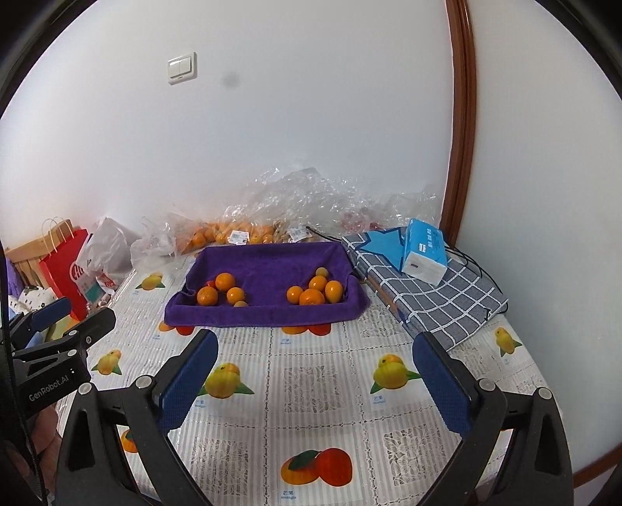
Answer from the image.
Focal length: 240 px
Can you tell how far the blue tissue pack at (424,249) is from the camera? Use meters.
The blue tissue pack at (424,249) sits about 0.439 meters away.
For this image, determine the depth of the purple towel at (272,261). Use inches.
About 21.4 inches from the camera.
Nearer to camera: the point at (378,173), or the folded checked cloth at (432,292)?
The folded checked cloth at (432,292) is closest.
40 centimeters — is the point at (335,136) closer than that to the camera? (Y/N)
N.
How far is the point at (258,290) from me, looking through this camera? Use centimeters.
About 46.0 centimeters.
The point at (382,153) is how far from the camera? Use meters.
Maybe 0.608 meters.
